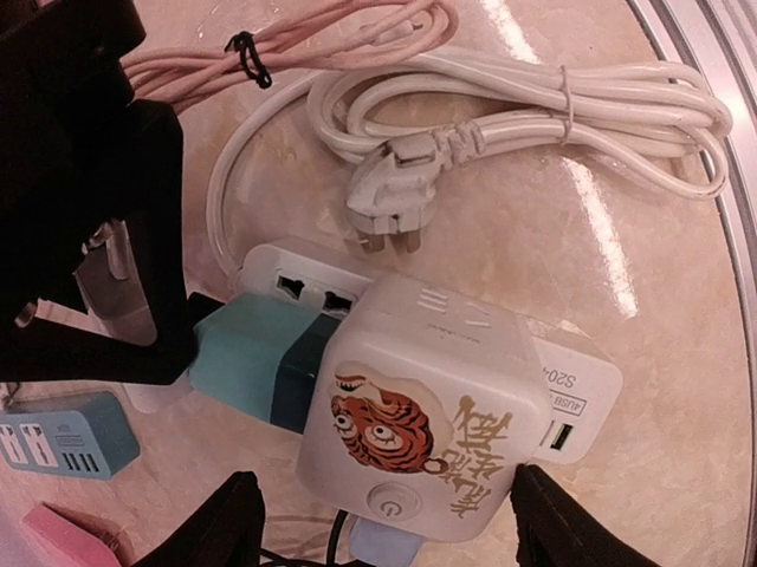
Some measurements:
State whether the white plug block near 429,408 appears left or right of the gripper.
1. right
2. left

1

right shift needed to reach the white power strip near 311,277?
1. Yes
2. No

2

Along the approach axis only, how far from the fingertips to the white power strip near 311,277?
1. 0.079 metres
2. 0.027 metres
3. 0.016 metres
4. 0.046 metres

1

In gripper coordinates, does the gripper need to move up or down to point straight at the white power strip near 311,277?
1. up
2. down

1

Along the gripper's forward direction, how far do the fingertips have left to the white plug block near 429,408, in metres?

0.011 metres

